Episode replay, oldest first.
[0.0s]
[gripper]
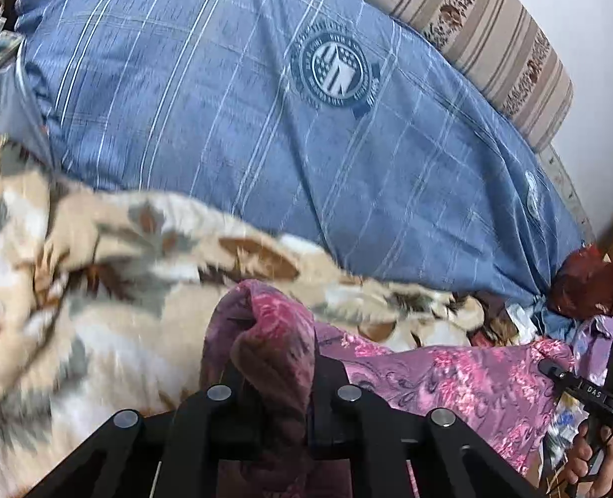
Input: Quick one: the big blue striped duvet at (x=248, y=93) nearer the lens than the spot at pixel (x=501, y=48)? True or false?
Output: true
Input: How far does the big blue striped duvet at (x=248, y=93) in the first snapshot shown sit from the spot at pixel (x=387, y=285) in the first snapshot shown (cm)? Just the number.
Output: 40.3
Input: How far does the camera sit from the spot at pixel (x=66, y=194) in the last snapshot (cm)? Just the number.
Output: 28.7
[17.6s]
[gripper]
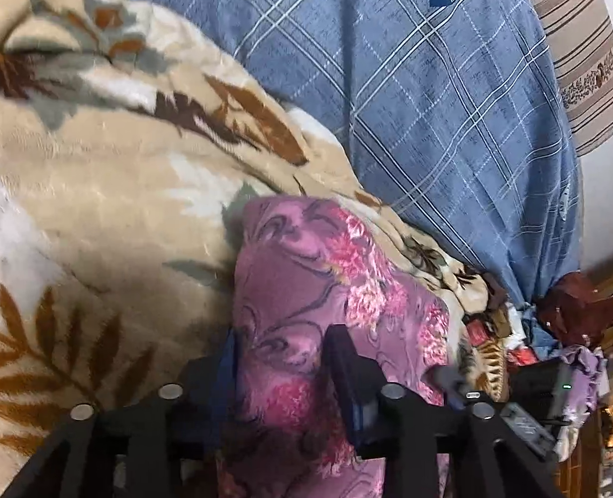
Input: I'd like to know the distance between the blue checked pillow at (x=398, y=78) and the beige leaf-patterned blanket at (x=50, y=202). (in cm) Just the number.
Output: 34.7
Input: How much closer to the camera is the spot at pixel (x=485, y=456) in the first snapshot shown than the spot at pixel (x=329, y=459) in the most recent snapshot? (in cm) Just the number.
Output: 4.2
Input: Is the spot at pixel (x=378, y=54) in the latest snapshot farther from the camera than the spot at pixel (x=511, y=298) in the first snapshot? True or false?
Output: false
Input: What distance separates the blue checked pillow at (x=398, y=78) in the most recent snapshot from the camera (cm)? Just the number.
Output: 30.2
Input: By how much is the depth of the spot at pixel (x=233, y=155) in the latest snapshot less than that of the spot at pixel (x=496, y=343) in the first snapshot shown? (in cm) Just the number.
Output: 37.8
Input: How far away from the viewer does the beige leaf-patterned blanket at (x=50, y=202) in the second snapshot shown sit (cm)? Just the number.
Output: 9.9
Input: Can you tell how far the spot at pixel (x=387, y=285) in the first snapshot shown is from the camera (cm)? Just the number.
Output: 55.4
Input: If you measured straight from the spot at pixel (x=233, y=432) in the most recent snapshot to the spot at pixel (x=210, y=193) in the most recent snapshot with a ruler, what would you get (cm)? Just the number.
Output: 14.3
